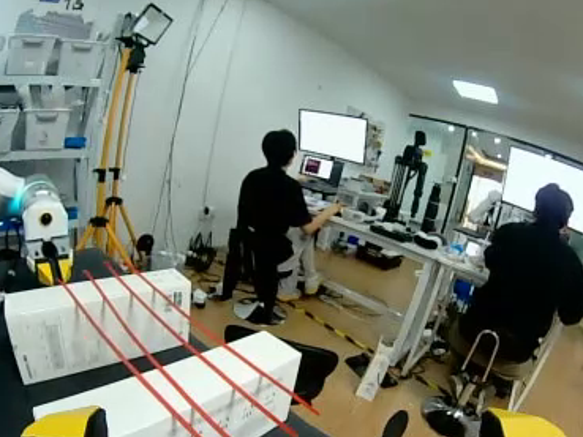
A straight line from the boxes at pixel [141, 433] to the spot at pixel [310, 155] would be 2.63 m long.
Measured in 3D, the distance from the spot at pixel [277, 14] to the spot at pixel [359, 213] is 2.46 m.
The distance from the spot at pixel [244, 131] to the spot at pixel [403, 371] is 2.57 m.
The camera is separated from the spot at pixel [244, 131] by 3.22 m.
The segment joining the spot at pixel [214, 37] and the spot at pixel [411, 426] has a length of 3.24 m.
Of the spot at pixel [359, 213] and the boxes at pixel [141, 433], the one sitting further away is the spot at pixel [359, 213].
